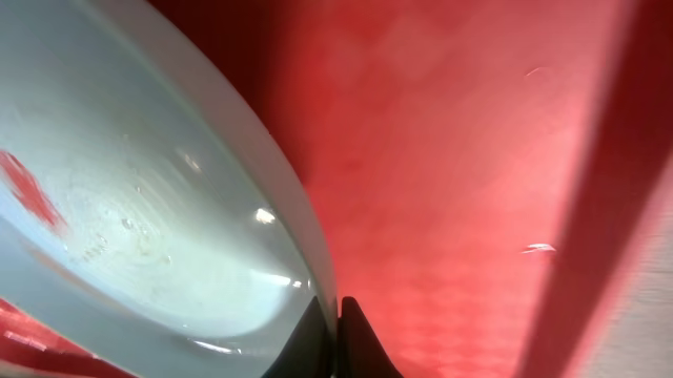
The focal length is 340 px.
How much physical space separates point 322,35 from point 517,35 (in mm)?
47

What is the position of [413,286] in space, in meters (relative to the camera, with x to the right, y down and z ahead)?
(0.033, 0.041, 0.140)

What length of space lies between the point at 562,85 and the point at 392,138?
4.4 cm

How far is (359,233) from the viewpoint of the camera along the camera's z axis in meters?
0.126

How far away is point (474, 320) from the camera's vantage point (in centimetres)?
15.0

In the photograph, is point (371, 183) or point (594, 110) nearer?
point (594, 110)

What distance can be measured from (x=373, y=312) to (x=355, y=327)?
89 millimetres

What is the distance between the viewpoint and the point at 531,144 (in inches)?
3.74

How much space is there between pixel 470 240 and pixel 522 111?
1.92 inches

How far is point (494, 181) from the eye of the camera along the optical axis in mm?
103

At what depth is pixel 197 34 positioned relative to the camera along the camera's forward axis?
0.092 metres

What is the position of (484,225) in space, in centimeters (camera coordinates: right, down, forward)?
(5.0, 1.3, 11.4)

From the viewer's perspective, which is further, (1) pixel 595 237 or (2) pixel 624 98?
(1) pixel 595 237

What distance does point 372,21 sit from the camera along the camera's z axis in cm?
8.3

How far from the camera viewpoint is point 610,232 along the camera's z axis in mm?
108

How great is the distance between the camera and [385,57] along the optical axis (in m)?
0.087

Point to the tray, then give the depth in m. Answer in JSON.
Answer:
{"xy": [452, 158], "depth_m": 0.100}

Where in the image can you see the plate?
[125,231]

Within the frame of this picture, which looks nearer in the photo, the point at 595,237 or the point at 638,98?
the point at 638,98
